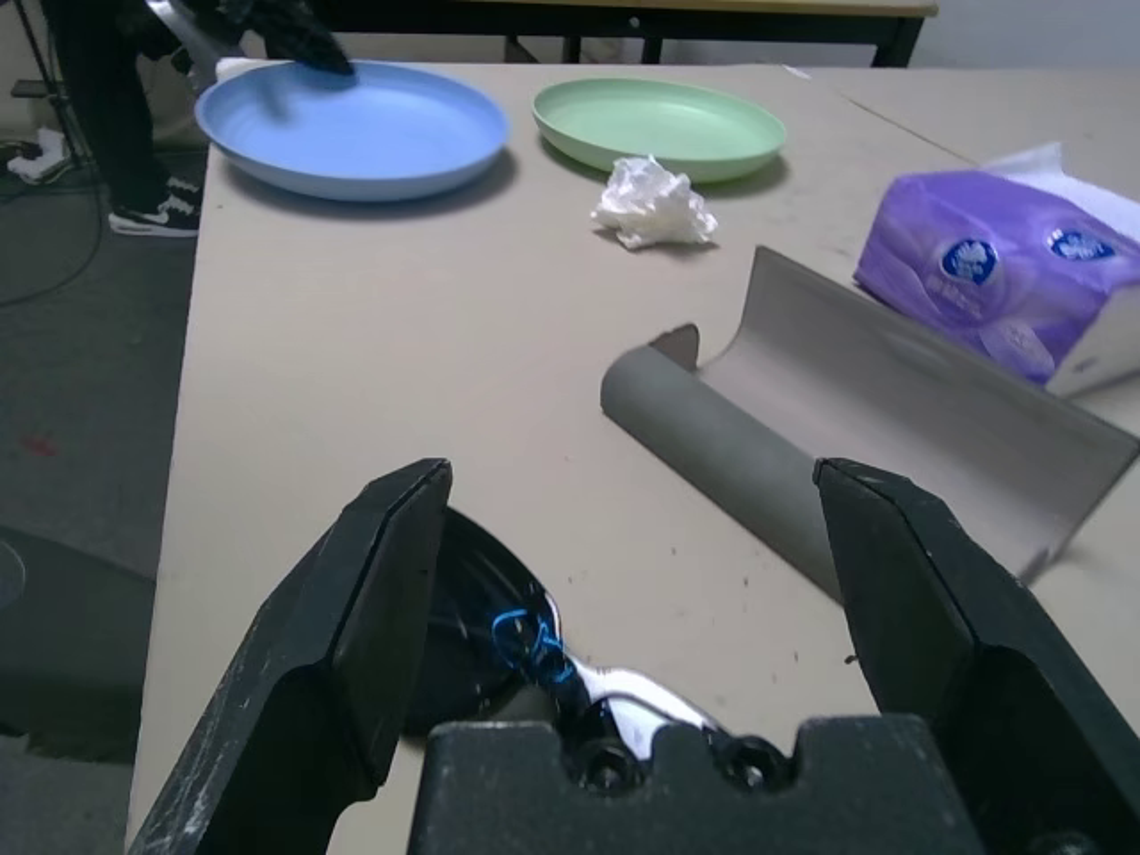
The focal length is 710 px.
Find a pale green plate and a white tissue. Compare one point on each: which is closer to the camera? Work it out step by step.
Pale green plate: pixel (706, 134), depth ≈ 55.3 cm
White tissue: pixel (651, 203), depth ≈ 38.8 cm
Depths: 38.8 < 55.3
Closer to the camera: white tissue
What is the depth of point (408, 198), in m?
0.417
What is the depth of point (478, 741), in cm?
6.2
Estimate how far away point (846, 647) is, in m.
0.209
